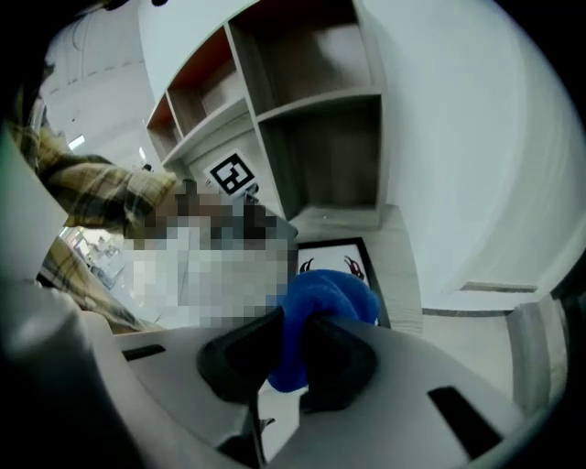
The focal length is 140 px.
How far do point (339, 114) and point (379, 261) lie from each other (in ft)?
1.193

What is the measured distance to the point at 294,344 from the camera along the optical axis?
0.088 m

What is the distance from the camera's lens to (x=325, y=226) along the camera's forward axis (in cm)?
35.1

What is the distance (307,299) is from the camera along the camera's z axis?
9.2 centimetres

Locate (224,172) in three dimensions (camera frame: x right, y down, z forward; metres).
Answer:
(-0.103, -0.095, 0.185)

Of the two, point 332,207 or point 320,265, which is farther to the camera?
point 332,207

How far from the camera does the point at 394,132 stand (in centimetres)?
25.6

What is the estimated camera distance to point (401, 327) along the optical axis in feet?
0.460

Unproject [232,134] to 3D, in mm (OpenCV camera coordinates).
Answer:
(-221, -365, 407)

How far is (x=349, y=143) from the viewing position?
12.47 inches

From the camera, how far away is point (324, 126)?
0.312m

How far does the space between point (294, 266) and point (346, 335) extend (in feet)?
0.667

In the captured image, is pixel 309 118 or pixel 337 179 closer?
pixel 309 118

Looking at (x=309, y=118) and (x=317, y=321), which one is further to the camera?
(x=309, y=118)

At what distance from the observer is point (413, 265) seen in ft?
0.670

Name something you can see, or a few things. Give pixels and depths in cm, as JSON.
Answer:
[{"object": "cloth", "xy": [322, 308], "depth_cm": 9.0}]

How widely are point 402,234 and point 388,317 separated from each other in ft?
0.645
